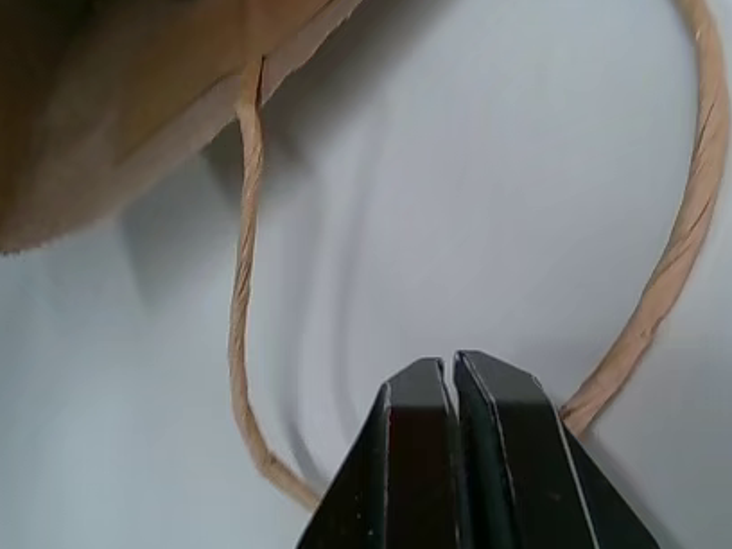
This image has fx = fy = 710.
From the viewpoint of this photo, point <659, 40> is 101 millimeters away.
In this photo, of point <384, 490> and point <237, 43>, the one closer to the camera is point <384, 490>.
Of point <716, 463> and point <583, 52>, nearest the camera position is point <716, 463>.
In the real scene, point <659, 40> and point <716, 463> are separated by 59 millimeters, point to point.
